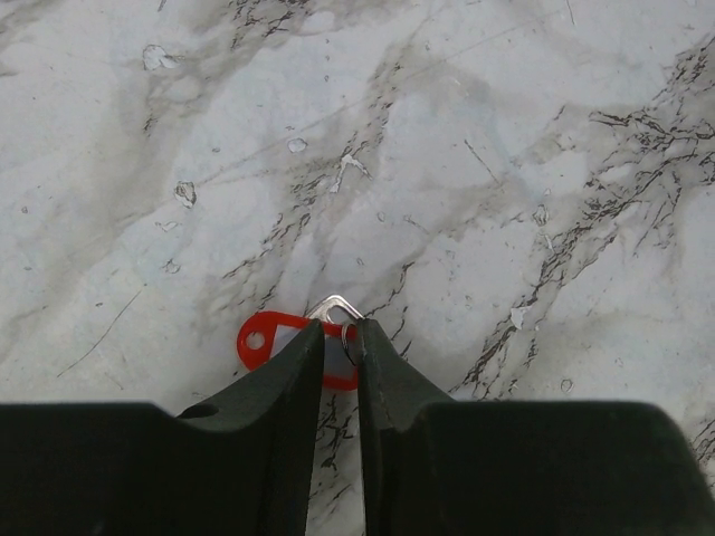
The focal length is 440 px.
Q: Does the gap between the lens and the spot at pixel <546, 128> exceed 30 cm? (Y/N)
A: N
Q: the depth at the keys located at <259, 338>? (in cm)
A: ~15.1 cm
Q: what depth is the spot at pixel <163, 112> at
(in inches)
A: ~5.7 in
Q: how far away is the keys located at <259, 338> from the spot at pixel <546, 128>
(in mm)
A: ~144 mm
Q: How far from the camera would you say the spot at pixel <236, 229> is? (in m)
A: ~0.150 m
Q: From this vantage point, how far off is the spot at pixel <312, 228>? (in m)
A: ~0.157 m
